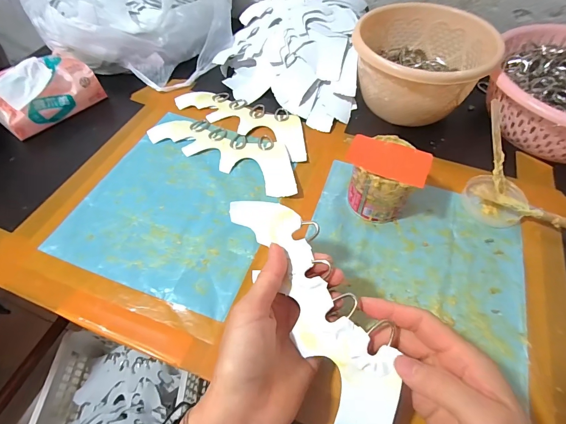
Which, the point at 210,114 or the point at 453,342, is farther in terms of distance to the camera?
the point at 210,114

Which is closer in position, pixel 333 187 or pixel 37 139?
pixel 333 187

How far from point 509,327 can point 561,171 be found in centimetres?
23.2

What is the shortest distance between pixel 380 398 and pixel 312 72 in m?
0.415

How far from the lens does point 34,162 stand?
1.516 ft

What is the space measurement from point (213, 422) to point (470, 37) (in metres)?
0.526

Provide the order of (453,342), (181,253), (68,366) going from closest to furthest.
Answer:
(453,342)
(181,253)
(68,366)

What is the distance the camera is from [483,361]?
212 millimetres

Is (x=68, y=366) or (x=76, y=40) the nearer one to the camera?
(x=76, y=40)

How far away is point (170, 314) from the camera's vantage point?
31.5 cm

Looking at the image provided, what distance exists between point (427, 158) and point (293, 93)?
0.782 ft

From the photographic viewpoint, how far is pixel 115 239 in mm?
360

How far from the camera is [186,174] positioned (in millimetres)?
417

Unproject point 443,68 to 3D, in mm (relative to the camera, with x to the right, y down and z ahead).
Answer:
(233, -209, 477)

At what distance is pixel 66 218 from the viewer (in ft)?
1.229

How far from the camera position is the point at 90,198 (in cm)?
39.3

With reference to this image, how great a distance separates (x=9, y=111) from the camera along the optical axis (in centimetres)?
42.6

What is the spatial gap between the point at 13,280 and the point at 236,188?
24.9cm

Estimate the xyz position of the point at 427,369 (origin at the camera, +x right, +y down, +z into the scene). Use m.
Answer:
(0.094, 0.103, 0.214)

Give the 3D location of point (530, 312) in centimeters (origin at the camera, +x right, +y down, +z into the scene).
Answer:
(23.5, 9.6, 31.2)

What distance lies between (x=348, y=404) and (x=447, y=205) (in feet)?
0.820

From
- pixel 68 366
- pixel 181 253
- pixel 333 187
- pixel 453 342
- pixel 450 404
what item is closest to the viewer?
pixel 450 404

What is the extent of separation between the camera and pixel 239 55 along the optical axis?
52.1cm
